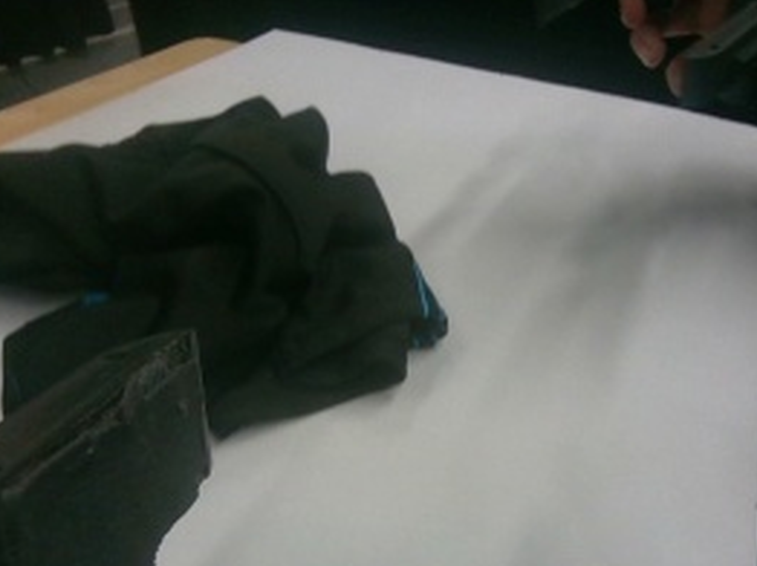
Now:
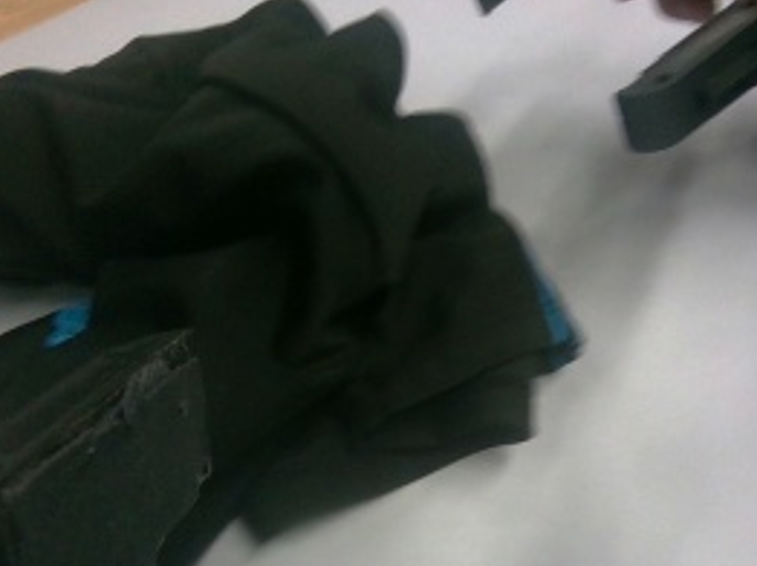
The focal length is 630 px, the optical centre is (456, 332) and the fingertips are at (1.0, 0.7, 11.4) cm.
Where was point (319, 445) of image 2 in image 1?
[259, 381]
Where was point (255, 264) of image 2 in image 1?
[221, 255]
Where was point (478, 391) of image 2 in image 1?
[369, 345]
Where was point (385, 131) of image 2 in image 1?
[310, 176]
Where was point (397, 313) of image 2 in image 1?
[318, 297]
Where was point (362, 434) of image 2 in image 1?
[289, 373]
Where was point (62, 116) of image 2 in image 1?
[98, 168]
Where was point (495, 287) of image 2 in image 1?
[386, 280]
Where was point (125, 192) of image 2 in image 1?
[139, 210]
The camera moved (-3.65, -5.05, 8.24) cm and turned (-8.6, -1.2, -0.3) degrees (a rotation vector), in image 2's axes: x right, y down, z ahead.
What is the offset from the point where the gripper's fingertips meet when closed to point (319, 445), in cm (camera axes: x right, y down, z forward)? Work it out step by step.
In image 1: (259, 381)
Lens distortion: small
Without the rotation = (259, 381) rotated by (8.6, 1.2, 0.3) degrees = (273, 285)
Disparity in y = 285 − 445 = -160 px
Pixels from centre = 285 − 332 = -47 px
Depth = (focal length × move down − pixels from centre × move ahead) / disparity = (630 × (-5.05) − (-47) × 8.24) / (-160) = (-3181.5 − (-387.28)) / (-160) = -2794.22 / (-160) = 17.5 cm
Right of the camera = (x − centre x) × depth / focal length = (319 − 456) × 17.5 / 630 = -3.8 cm
Down from the camera = (y − centre y) × depth / focal length = (445 − 332) × 17.5 / 630 = 3.1 cm
Offset = (right, down, depth) − fingertips = (-3.8, 3.1, 17.5) − (1.0, 0.7, 11.4) = (-4.8, 2.4, 6.1) cm
Is that point where the fingertips would close? no
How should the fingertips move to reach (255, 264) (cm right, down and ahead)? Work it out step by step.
In image 1: (221, 255)
Lens distortion: small
Without the rotation = (221, 255) rotated by (8.6, 1.2, 0.3) degrees = (230, 156)
Disparity in y = 156 − 264 = -108 px
Pixels from centre = 156 − 332 = -176 px
Depth = (focal length × move down − pixels from centre × move ahead) / disparity = (630 × (-5.05) − (-176) × 8.24) / (-108) = (-3181.5 − (-1450.24)) / (-108) = -1731.26 / (-108) = 16.0 cm
Right of the camera = (x − centre x) × depth / focal length = (255 − 456) × 16.0 / 630 = -5.1 cm
Down from the camera = (y − centre y) × depth / focal length = (264 − 332) × 16.0 / 630 = -1.7 cm
Offset = (right, down, depth) − fingertips = (-5.1, -1.7, 16.0) − (1.0, 0.7, 11.4) = (-6.1, -2.4, 4.6) cm
Is that point where the fingertips would close? no
